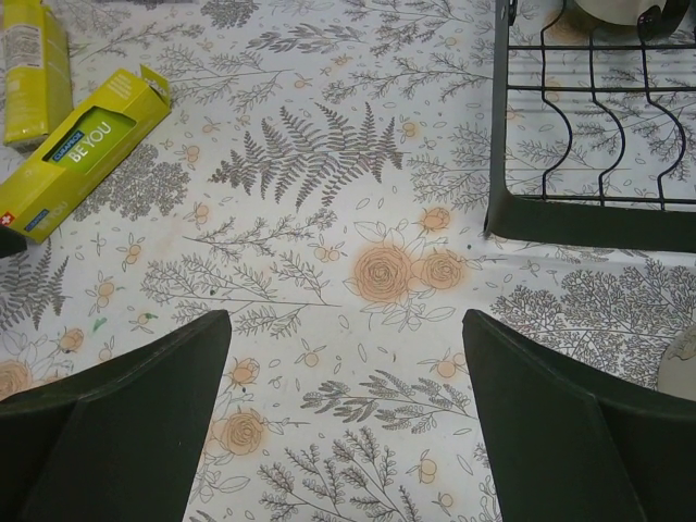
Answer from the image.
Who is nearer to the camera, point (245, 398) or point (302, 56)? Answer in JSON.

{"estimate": "point (245, 398)"}

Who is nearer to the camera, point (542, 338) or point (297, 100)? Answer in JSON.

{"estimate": "point (542, 338)"}

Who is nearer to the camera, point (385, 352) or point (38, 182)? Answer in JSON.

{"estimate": "point (385, 352)"}

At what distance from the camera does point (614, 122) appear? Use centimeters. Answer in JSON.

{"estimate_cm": 31.6}

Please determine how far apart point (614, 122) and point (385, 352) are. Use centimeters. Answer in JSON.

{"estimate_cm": 24.3}

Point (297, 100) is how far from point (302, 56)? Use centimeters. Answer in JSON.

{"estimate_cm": 4.9}

